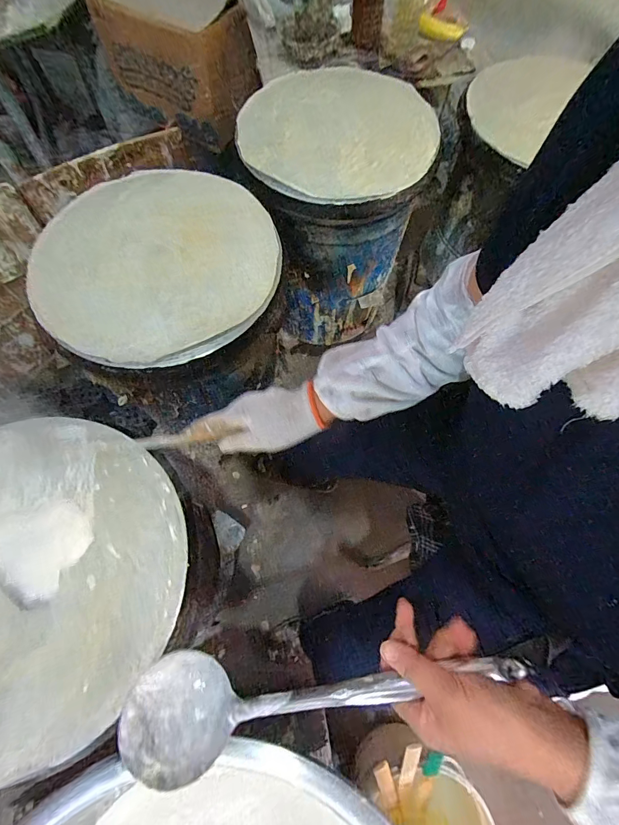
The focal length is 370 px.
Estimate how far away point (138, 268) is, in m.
0.571
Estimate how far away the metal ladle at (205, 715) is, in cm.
32.6
